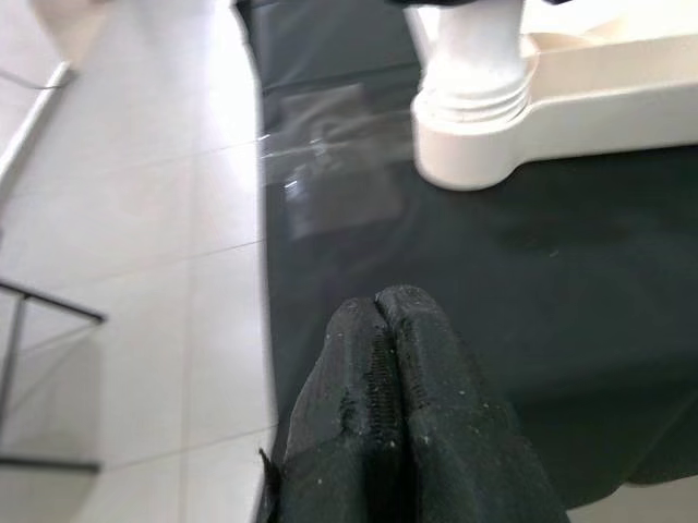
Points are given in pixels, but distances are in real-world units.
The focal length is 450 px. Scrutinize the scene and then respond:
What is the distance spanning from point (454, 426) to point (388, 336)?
0.78 inches

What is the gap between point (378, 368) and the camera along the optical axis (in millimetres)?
66

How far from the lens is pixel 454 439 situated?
5.7 cm

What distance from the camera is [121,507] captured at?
33.47 inches

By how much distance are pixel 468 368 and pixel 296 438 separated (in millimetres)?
28

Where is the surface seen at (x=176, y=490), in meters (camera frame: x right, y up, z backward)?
(-0.344, -0.454, -0.861)

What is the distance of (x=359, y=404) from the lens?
0.061 meters

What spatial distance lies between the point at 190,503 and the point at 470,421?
37.65 inches

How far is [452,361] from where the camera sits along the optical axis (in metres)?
0.068

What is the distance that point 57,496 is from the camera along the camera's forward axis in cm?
87.9

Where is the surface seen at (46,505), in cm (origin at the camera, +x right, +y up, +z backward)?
(-60.3, -48.5, -86.8)

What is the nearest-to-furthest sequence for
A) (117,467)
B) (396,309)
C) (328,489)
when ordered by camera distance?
1. (328,489)
2. (396,309)
3. (117,467)

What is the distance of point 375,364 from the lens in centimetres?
6.7

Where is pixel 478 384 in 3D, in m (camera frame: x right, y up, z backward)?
(0.019, -0.018, -0.065)

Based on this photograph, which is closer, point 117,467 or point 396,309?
point 396,309

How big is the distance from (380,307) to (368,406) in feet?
0.095

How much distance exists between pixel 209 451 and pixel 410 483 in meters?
0.979

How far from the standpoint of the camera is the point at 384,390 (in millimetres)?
63

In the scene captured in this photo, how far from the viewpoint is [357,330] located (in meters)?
0.075

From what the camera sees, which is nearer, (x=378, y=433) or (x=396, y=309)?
(x=378, y=433)

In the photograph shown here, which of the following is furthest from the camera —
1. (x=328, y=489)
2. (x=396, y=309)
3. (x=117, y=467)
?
(x=117, y=467)

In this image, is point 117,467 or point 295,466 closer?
point 295,466
